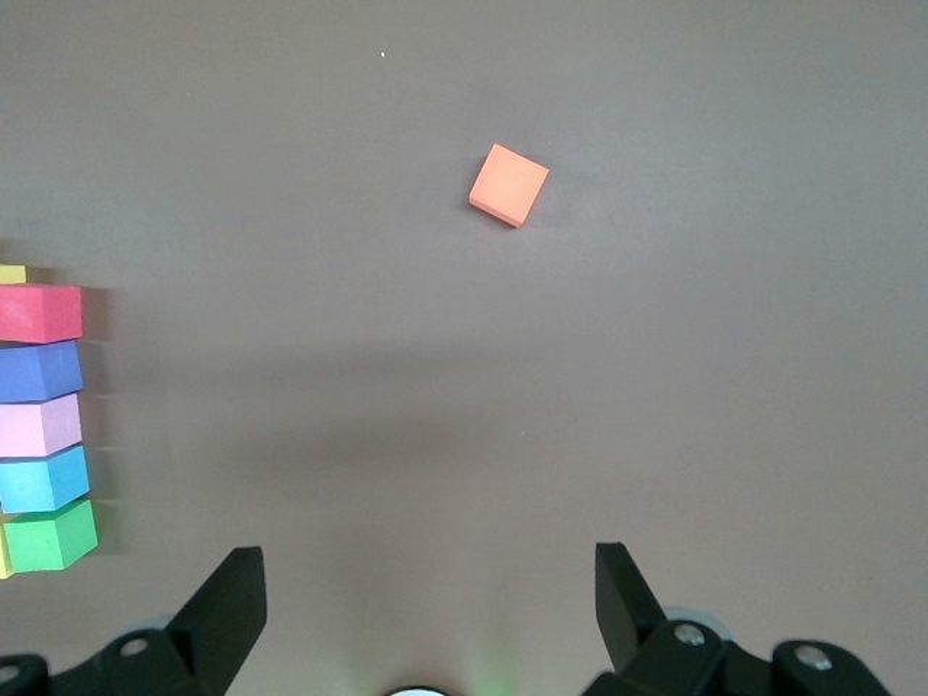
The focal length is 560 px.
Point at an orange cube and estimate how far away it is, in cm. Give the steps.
Location: (511, 180)
Endpoints: (493, 214), (522, 157)
Apparent size = sqrt((522 - 493)^2 + (214 - 157)^2) = 64 px
Physical size: about 6.3 cm
Depth = focal length * physical size / apparent size = 560 * 6.3 / 64 = 55.1 cm
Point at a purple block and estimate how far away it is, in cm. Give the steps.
Location: (34, 428)
Endpoints: (36, 403), (42, 456)
Apparent size = sqrt((42 - 36)^2 + (456 - 403)^2) = 53 px
Physical size: about 6.1 cm
Depth = focal length * physical size / apparent size = 560 * 6.1 / 53 = 64.5 cm
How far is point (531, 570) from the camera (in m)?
0.694
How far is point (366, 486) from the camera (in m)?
0.683
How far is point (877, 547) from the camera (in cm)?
67.8
